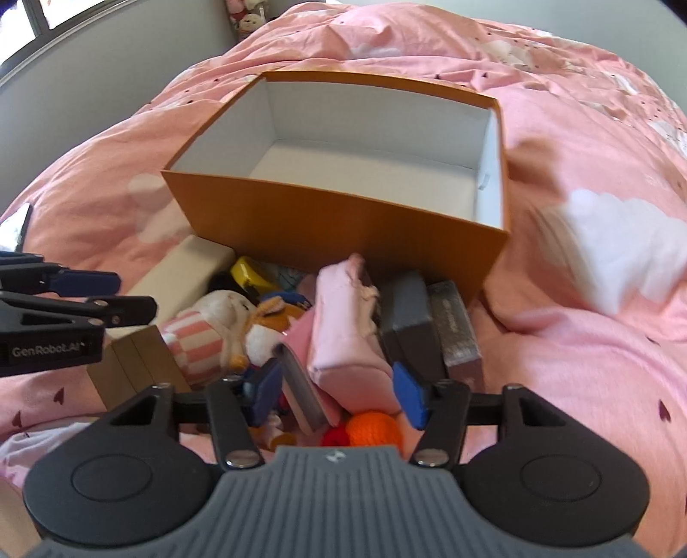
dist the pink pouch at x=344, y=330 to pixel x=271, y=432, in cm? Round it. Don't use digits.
Ten centimetres.
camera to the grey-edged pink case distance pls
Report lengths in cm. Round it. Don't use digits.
Twenty centimetres.
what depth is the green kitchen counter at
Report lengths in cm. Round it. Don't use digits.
No green kitchen counter in view.
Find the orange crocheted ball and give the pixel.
x=373, y=429
